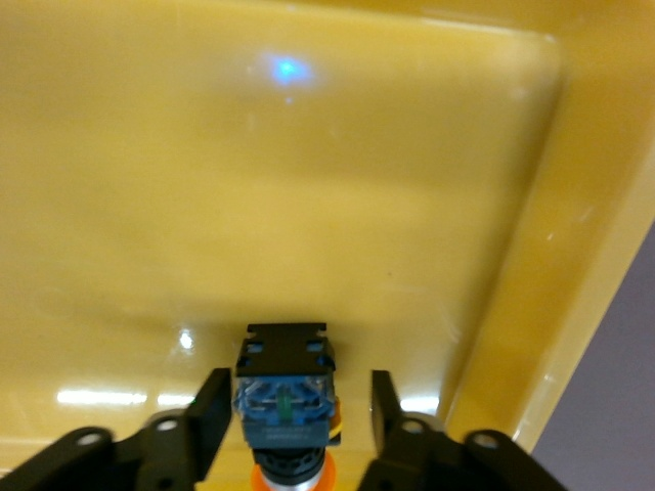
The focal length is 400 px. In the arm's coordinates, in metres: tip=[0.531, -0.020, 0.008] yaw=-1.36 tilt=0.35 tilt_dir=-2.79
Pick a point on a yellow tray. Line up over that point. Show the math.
Yellow tray: at (420, 176)
Going straight down, the gripper lands at: (304, 391)
Offset right in the image ≈ 0.043 m
Offset up in the image ≈ 0.088 m
Image right, in the arm's axes = (cos(yaw), sin(yaw)) = (cos(-1.36), sin(-1.36)) = (0.209, -0.978)
Image up, in the arm's axes = (-sin(yaw), cos(yaw)) = (0.978, 0.209)
Move = offset right × image right + offset up × image up = 0.043 × (0.209, -0.978) + 0.088 × (0.978, 0.209) = (0.095, -0.024) m
Goal = tip + move = (0.531, -0.020) + (0.095, -0.024) = (0.626, -0.044) m
Length of the move = √(0.095² + (-0.024)²) = 0.098 m
Lined up before the move (within 0.02 m)? 0.098 ≥ 0.02, so no
